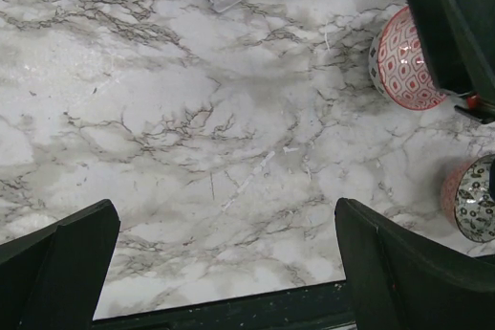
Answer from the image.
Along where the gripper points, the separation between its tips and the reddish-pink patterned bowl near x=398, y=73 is 265mm.
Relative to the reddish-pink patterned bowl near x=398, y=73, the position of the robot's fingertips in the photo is lower.
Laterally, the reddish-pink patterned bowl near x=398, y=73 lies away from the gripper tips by 186mm right.
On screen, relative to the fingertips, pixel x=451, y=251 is lower.
